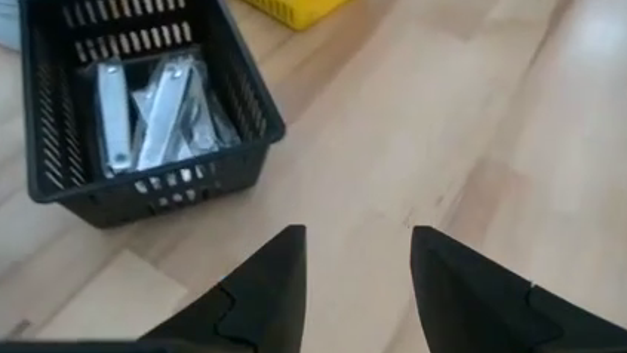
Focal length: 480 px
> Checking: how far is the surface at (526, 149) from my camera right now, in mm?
about 301 mm
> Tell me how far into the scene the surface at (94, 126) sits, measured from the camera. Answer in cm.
about 28.2 cm
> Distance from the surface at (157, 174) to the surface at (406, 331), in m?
about 0.137 m
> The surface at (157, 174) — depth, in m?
about 0.215 m
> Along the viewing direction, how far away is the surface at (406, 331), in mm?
about 228 mm
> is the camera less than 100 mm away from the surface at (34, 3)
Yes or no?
no
